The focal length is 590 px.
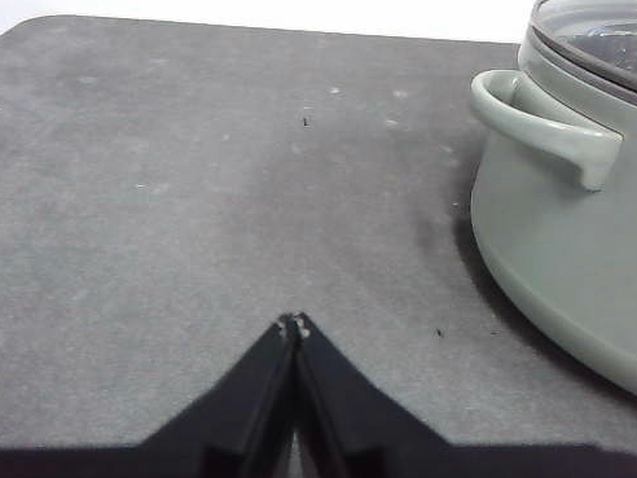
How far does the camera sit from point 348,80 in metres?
0.613

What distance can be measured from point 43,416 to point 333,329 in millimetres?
140

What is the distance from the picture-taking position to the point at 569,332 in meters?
0.273

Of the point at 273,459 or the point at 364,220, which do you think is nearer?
the point at 273,459

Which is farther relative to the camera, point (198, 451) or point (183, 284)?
point (183, 284)

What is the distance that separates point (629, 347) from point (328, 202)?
21.0 cm

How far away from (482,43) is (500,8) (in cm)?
5.3

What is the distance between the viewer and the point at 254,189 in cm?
41.6

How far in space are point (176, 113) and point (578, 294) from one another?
37.6 centimetres

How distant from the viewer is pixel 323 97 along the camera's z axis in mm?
570

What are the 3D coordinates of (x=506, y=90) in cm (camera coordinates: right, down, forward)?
(8.9, -7.1, 28.0)

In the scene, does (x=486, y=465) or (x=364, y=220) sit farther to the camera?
(x=364, y=220)

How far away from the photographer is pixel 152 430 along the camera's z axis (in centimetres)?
24.7

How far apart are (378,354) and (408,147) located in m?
0.241

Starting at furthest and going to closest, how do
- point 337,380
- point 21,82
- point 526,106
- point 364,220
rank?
1. point 21,82
2. point 364,220
3. point 526,106
4. point 337,380

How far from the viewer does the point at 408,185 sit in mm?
437

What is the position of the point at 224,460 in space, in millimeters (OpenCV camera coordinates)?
(-10, 24, 65)

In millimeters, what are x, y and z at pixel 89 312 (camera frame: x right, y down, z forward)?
(-118, 38, 301)

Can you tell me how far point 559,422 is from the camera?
0.269m

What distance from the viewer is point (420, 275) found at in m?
0.348

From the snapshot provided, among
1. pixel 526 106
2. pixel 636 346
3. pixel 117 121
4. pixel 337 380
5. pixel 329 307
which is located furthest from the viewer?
pixel 117 121

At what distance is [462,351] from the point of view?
11.83 inches

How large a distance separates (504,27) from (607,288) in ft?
2.026
